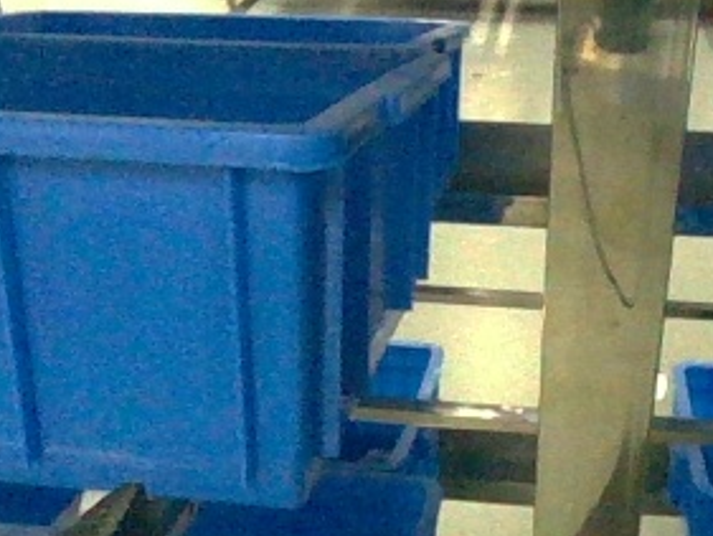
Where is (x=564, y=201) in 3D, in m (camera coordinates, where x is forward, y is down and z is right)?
(0.306, -0.020, 0.063)

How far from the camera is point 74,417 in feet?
1.580

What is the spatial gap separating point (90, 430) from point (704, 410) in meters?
0.833

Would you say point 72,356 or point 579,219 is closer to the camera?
point 579,219

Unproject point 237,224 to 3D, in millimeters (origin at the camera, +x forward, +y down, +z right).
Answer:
(427, -17, -47)

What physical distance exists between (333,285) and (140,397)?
9.8cm

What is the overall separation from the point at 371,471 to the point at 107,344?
543 mm

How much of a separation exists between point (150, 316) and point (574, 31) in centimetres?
24.1

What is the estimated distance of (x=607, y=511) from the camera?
1.170ft

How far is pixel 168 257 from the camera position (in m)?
0.440

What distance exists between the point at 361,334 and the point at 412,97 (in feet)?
0.436

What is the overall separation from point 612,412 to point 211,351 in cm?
18.6

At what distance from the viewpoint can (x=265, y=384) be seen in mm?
454

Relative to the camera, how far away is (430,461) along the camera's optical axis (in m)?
1.041

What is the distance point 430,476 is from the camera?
0.955 m

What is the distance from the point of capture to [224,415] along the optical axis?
1.511 feet

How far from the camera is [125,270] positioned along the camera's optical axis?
0.448m

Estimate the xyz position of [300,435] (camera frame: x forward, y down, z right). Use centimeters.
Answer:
(46.1, 7.4, -2.3)

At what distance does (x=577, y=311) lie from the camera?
320 mm
